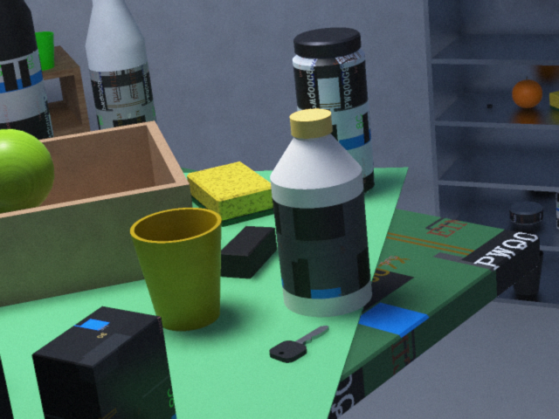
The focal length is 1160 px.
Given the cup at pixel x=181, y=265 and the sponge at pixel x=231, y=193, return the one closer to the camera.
cup
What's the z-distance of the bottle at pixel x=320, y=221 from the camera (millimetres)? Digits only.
829
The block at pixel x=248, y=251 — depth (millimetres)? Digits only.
930
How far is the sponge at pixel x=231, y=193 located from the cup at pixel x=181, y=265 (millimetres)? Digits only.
223
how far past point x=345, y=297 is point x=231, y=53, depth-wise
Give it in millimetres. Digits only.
2543
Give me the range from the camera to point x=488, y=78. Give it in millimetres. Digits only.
2994
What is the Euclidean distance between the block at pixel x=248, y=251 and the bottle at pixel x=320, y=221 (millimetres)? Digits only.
118
